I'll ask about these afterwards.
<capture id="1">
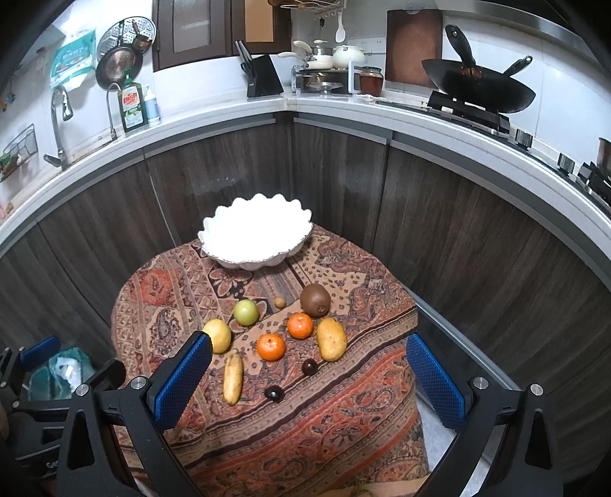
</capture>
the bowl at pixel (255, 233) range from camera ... 62cm
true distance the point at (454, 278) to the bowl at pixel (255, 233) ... 50cm
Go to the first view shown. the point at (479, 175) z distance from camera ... 28cm
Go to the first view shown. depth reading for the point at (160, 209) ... 57cm
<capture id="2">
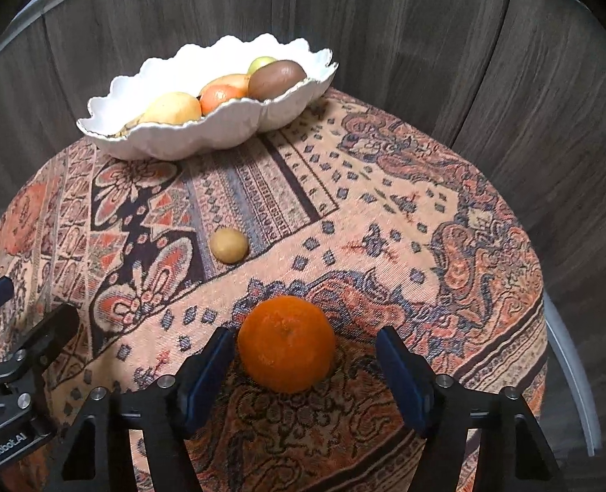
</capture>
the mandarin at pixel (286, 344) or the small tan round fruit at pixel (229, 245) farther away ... the small tan round fruit
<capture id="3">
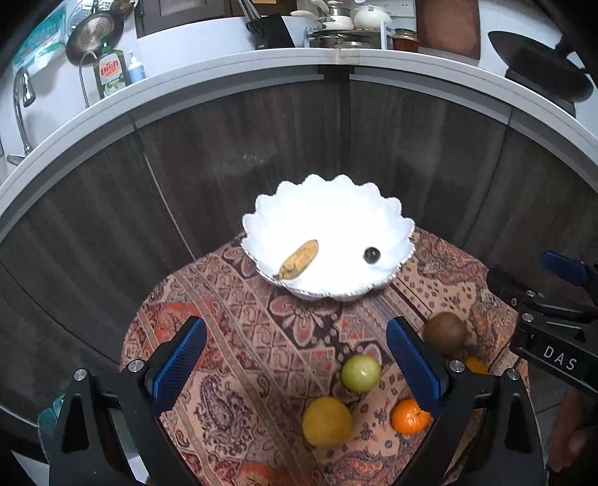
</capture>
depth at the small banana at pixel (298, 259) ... 36cm
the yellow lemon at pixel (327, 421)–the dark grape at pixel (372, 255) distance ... 26cm
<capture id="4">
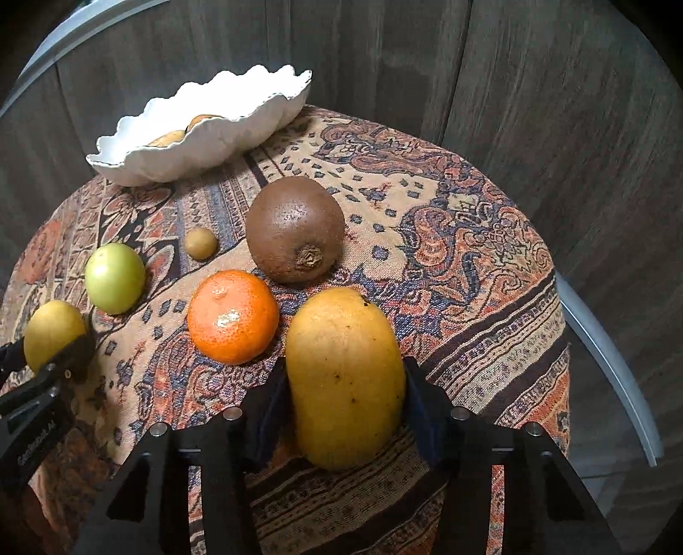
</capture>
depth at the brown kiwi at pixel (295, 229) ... 12cm
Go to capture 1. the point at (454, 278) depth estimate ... 41cm
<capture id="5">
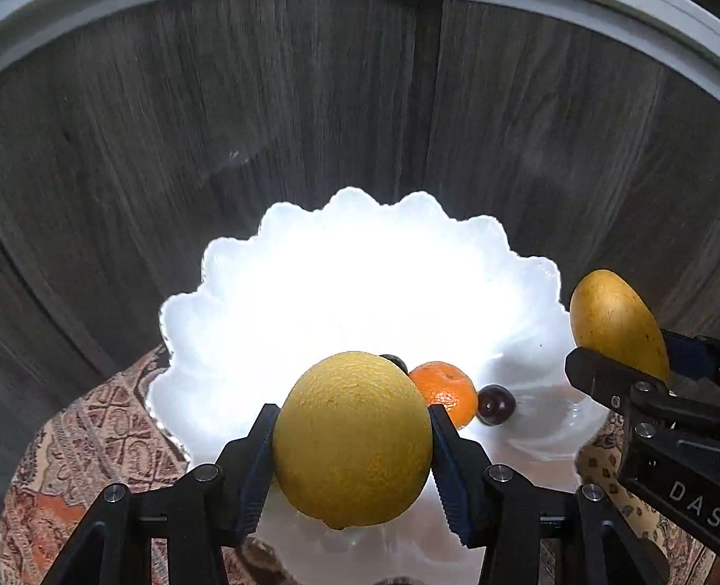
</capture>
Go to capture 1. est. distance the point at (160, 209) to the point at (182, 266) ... 19cm
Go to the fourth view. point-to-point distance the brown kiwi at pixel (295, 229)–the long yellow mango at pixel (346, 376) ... 7cm
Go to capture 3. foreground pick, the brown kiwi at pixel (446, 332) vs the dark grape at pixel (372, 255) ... the brown kiwi
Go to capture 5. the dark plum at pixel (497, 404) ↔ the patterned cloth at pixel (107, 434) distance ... 29cm
